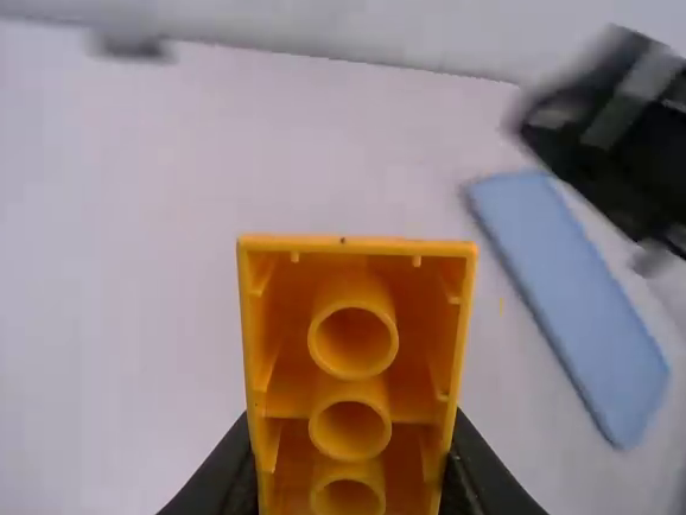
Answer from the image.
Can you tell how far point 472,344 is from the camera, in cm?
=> 48.1
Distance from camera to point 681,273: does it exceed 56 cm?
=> yes
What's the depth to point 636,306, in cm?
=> 77.4
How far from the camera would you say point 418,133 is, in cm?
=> 62.3
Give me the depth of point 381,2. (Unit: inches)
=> 22.1
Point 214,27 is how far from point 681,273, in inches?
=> 33.2
